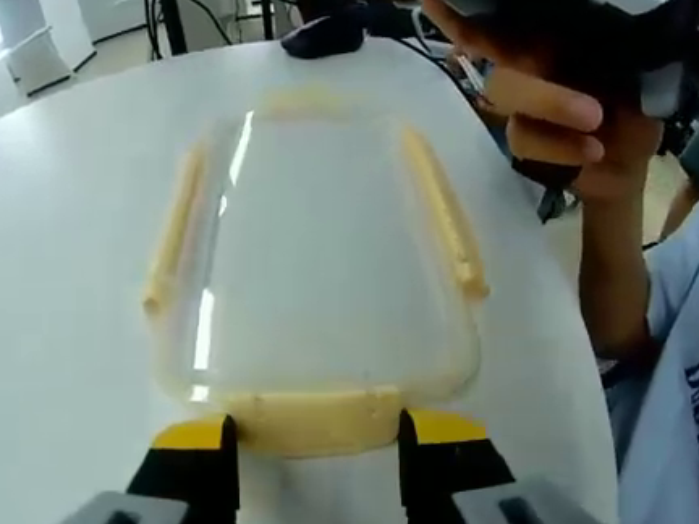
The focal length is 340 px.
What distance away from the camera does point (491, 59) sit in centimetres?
13.1

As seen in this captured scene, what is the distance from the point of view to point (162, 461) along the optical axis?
0.228 ft

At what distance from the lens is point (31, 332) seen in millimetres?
130

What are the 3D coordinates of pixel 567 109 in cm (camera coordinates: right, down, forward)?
(8.6, -5.7, 10.2)

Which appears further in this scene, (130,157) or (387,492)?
(130,157)

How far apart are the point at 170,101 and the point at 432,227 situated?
10.42 inches

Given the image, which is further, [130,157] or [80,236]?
[130,157]

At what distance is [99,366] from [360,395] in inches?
4.88

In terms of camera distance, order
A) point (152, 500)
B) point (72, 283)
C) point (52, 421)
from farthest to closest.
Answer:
point (72, 283), point (52, 421), point (152, 500)

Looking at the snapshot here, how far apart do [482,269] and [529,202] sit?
0.07m

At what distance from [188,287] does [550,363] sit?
18.2cm

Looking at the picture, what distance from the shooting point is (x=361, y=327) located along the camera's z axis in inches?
5.82

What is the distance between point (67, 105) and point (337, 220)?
1.333 feet

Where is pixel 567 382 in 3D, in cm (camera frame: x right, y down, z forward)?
(10.6, 5.7, 13.3)

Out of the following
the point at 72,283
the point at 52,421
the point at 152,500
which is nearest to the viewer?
the point at 152,500

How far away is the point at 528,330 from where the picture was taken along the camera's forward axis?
149 millimetres

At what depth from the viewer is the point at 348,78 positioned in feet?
0.93

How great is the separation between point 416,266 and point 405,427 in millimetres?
86

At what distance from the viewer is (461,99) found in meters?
0.27

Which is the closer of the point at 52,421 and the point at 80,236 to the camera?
the point at 52,421

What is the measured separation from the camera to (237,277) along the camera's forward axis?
0.16m

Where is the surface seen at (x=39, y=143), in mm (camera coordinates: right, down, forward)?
(-339, -134, 243)

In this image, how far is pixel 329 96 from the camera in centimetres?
26.3
